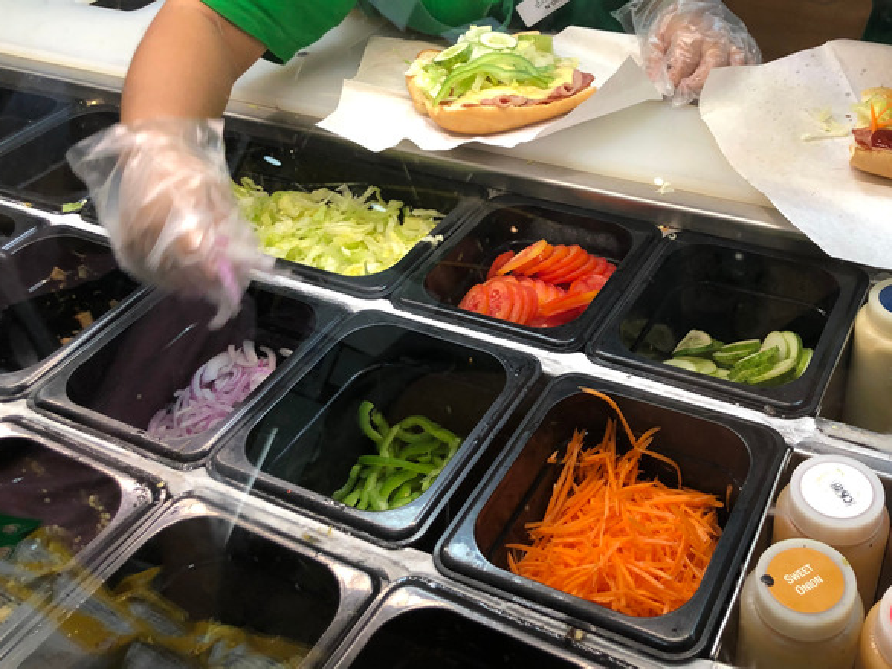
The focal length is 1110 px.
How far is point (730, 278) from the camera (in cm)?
78.1
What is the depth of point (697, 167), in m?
0.82
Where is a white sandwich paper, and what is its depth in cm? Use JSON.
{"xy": [862, 205], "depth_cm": 78.0}
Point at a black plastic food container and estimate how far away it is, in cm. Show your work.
Location: (677, 439)
Edges: (439, 542), (772, 481)
Size in the image = √((772 - 439)² + (542 - 481)²) = 339 px
Physical size ≈ 19.2 cm
Depth = focal length · physical size / size in the image = 1110 · 19.2 / 339 = 62.9 cm
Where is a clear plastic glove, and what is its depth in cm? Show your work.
Location: (171, 208)
Edges: (110, 127), (240, 306)
Size in the image = √((240 - 110)² + (306 - 127)²) = 221 px
Physical size ≈ 13.1 cm
Depth = focal length · physical size / size in the image = 1110 · 13.1 / 221 = 65.8 cm
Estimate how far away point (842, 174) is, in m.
0.82
